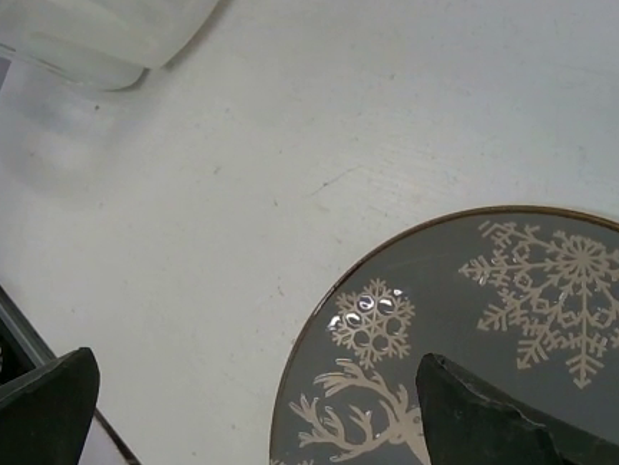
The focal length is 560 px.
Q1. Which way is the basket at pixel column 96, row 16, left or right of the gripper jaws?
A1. left

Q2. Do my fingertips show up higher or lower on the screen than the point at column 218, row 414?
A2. higher

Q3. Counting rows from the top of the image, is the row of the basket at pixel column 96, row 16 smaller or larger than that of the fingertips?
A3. smaller

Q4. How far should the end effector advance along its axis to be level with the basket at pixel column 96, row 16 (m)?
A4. 0.310

